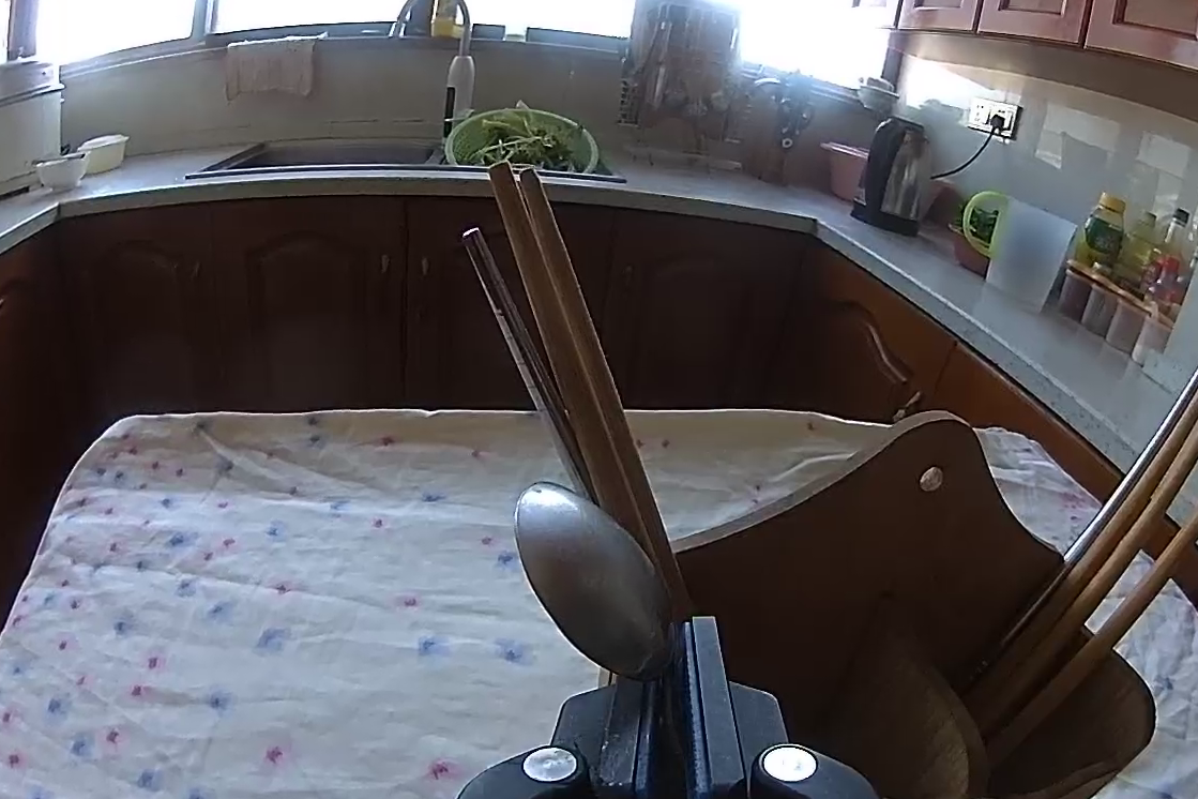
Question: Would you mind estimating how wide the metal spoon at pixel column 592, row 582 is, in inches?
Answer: 0.7 inches

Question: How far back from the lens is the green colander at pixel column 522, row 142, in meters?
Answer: 1.173 meters

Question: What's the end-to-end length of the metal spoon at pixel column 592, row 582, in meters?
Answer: 0.037 meters

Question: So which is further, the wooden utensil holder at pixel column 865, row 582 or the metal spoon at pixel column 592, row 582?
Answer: The wooden utensil holder

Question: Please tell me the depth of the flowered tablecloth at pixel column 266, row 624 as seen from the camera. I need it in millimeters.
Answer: 270 millimeters

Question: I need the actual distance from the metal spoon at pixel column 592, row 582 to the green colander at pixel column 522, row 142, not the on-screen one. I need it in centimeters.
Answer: 128.7 centimeters

